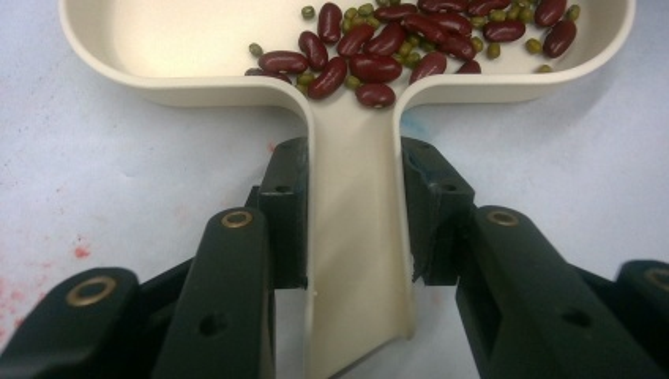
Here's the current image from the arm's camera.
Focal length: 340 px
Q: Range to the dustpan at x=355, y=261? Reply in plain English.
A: From the lens, the dustpan at x=355, y=261 is about 95 mm away.
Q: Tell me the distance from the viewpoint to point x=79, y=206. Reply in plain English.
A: Relative to the camera, point x=79, y=206 sits at a depth of 110 mm.
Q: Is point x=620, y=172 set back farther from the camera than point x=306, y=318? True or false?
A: True.
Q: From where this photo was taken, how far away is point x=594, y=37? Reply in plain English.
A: In this image, the depth of point x=594, y=37 is roughly 106 mm.
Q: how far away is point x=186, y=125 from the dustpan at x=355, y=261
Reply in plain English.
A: Measured in 3D, the distance from the dustpan at x=355, y=261 to point x=186, y=125 is 73 mm.
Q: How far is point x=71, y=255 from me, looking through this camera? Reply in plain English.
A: Judging by eye, point x=71, y=255 is 107 mm from the camera.
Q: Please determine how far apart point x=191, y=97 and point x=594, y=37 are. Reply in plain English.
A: The segment joining point x=191, y=97 and point x=594, y=37 has a length of 124 mm.
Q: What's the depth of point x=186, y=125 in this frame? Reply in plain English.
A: Judging by eye, point x=186, y=125 is 116 mm from the camera.
